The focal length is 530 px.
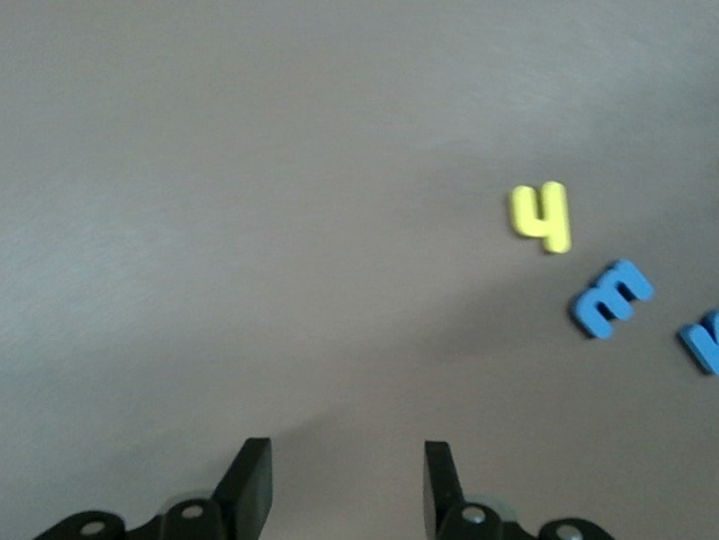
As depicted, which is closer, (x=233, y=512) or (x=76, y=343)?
(x=233, y=512)

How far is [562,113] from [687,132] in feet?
0.21

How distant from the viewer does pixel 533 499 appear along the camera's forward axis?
0.27 metres

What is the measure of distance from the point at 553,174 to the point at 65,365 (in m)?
0.25

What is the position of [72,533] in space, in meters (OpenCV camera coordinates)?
(-0.060, 0.055, 0.109)

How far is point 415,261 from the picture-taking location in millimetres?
255

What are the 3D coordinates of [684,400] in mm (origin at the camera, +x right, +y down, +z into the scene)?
(170, 68, 266)

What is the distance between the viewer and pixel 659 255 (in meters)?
0.26

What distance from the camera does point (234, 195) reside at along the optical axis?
24.9 centimetres

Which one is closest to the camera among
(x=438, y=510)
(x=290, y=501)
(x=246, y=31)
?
(x=438, y=510)

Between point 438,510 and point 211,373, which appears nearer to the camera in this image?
point 438,510

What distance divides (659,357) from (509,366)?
0.08 meters

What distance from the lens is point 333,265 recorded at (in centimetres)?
25.4

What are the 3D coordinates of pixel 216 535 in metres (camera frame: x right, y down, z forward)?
(-0.031, 0.057, 0.112)

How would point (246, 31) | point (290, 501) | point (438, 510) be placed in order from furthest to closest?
point (290, 501)
point (246, 31)
point (438, 510)

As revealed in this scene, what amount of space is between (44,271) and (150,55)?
0.364 feet

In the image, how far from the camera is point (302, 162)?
0.818ft

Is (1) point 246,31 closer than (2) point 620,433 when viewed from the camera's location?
Yes

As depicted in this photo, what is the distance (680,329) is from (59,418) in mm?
313

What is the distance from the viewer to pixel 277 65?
0.804ft

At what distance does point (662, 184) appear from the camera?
0.26 m

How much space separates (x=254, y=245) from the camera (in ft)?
0.83

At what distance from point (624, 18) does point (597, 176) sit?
7.5cm
